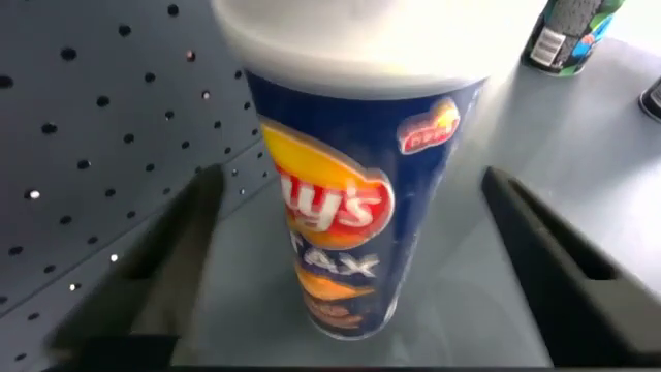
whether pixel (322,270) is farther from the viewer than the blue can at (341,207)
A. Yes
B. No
A
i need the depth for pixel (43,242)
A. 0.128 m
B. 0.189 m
B
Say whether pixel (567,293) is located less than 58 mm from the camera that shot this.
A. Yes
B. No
B
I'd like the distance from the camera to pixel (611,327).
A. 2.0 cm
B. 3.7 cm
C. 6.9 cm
C
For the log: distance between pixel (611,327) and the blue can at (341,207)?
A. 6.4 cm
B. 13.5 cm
A
